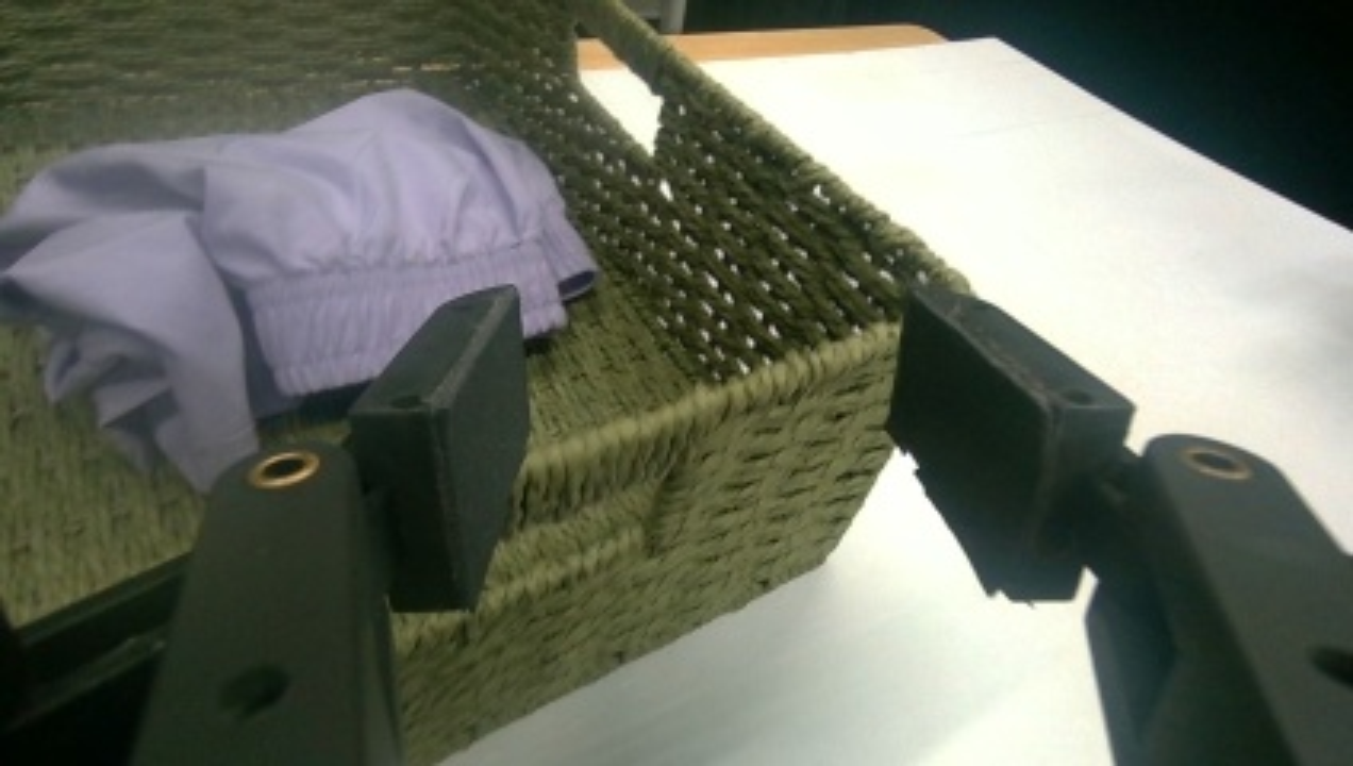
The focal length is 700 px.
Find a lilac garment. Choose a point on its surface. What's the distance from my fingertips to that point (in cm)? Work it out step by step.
Where the fingertips would meet: at (707, 353), depth: about 10.8 cm
Lilac garment: at (317, 240), depth: about 22.1 cm
Ahead = object depth - fingertip depth = 22.1 - 10.8 = 11.3 cm
Right of the fingertips: about -12.0 cm
Down from the fingertips: about -4.1 cm
Total distance = sqrt(ahead^2 + right^2 + down^2) = sqrt(11.3^2 + (-12.0)^2 + (-4.1)^2) = 17.0 cm
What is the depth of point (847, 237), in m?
0.19
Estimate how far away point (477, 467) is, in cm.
8.4
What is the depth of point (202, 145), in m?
0.26
